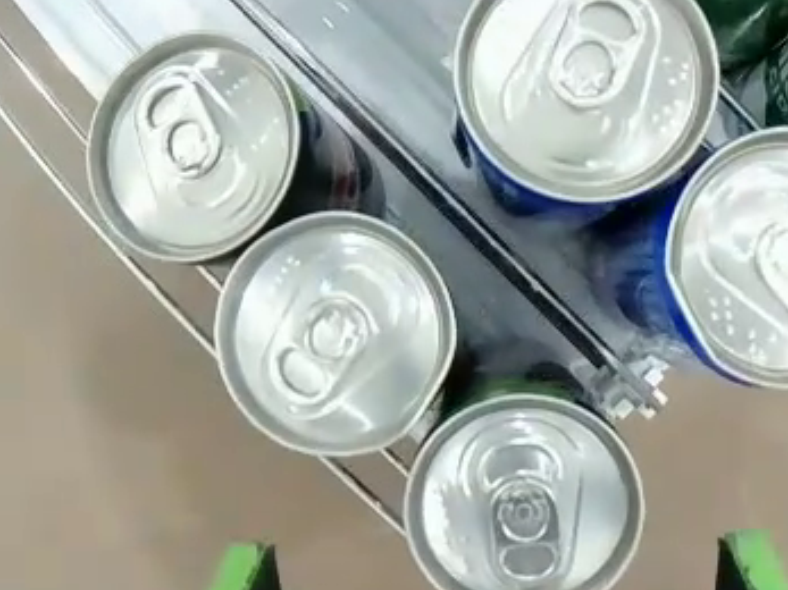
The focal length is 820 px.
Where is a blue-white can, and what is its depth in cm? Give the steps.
Location: (584, 64)
Edge pixels: (461, 133), (704, 20)
Apparent size = √((704 - 461)² + (133 - 20)²) = 268 px
Physical size ≈ 5.3 cm
Distance = focal length · physical size / apparent size = 820 · 5.3 / 268 = 16.2 cm
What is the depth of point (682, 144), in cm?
15.3
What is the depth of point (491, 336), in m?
0.295
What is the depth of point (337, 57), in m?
0.287
